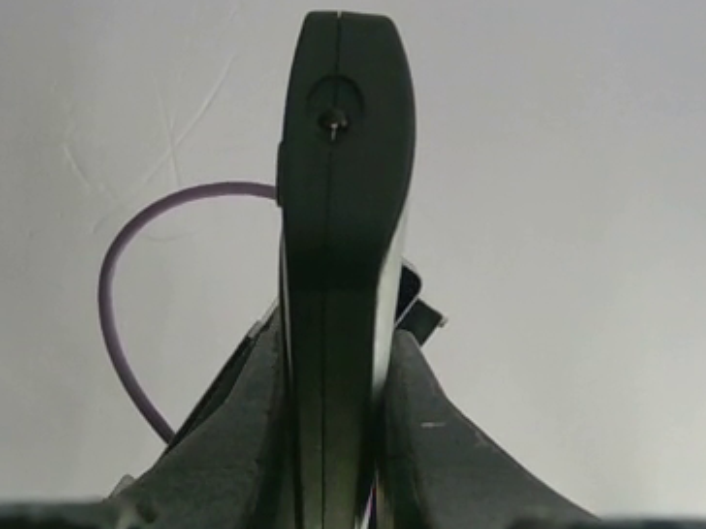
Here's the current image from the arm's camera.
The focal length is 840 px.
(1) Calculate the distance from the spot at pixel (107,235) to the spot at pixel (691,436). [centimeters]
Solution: About 66.3 centimeters.
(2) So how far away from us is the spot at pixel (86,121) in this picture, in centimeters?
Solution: About 70.5 centimeters.
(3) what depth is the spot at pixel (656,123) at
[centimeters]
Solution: About 82.1 centimeters.
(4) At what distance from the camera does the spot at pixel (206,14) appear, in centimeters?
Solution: About 70.5 centimeters.
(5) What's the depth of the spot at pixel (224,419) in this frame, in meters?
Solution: About 0.101 meters.
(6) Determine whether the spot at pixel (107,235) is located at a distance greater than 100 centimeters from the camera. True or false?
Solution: False.
